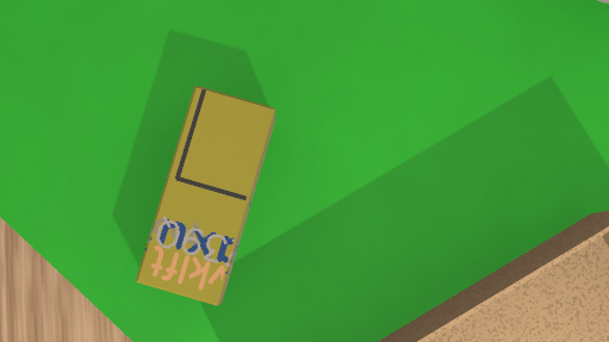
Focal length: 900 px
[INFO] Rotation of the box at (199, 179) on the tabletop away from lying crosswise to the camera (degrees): 74 deg
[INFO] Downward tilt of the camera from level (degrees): 83 deg
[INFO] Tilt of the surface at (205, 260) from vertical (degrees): 90 deg
